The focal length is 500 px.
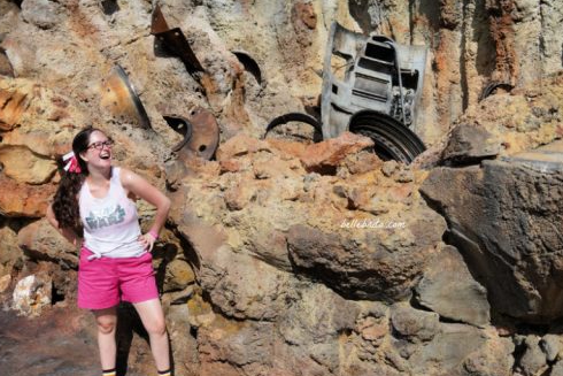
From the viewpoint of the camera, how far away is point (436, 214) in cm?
305

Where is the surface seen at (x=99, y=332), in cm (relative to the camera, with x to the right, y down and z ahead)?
(-100, 80, 273)

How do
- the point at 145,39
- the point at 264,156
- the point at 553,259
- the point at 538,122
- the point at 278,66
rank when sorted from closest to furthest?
the point at 553,259 < the point at 538,122 < the point at 264,156 < the point at 145,39 < the point at 278,66

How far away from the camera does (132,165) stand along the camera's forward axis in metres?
3.72

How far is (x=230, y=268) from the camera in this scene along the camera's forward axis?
3.06 meters

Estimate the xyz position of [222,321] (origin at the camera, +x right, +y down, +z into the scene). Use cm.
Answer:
(-37, 82, 309)

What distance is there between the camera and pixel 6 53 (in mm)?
5274

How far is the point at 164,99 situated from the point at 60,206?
11.5 feet

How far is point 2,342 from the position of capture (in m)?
3.37

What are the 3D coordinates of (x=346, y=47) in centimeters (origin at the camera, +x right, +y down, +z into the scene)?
(88, -191, 690)

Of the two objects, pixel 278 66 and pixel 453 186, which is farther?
pixel 278 66

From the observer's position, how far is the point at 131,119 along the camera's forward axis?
4919 mm

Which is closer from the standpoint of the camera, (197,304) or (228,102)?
(197,304)

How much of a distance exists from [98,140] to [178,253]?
1149 millimetres

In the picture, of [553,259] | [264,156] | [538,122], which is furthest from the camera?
[264,156]

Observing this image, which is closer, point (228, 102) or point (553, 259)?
point (553, 259)

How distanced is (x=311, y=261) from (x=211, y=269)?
2.01 feet

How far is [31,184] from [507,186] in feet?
10.8

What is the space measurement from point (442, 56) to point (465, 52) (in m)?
0.36

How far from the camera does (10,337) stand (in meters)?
3.43

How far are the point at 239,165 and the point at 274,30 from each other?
5.17 metres

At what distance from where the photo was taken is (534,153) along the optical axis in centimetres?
286

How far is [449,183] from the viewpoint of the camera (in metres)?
2.99
